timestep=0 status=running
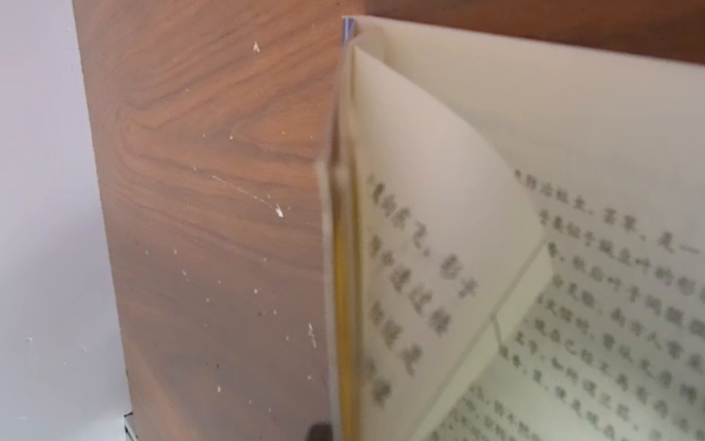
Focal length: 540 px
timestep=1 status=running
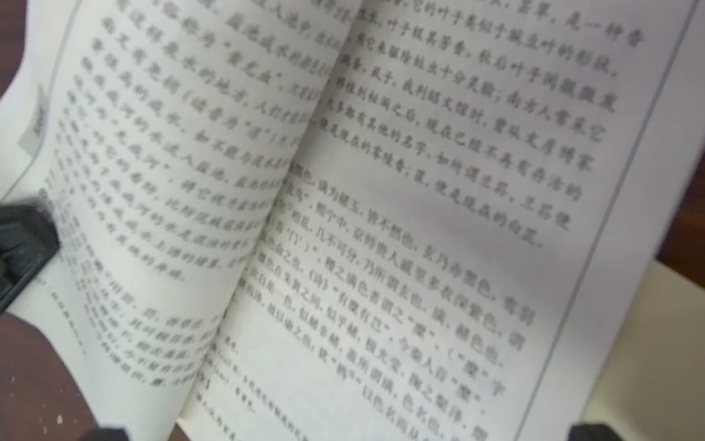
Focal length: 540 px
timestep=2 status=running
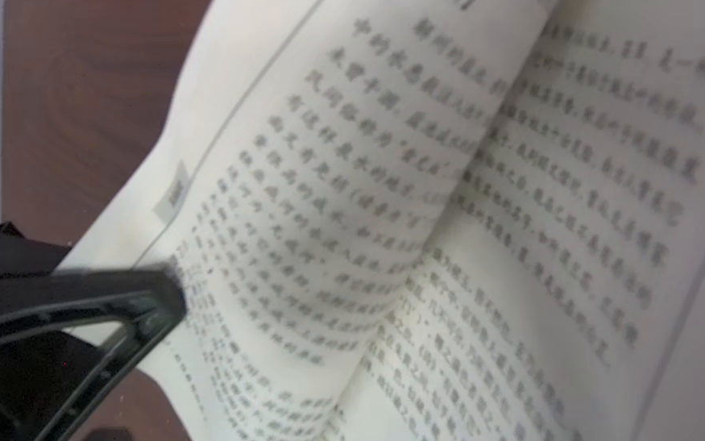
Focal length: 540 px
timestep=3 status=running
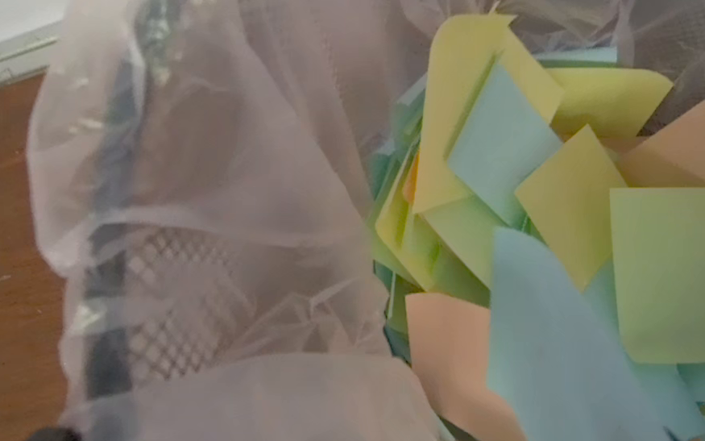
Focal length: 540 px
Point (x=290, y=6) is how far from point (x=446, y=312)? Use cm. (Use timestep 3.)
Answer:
about 14.1 centimeters
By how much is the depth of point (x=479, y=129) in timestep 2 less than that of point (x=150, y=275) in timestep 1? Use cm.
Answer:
3.0 centimeters
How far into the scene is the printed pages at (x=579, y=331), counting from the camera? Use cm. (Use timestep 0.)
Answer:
about 12.1 centimeters
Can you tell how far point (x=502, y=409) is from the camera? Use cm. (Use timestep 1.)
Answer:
about 13.7 centimeters
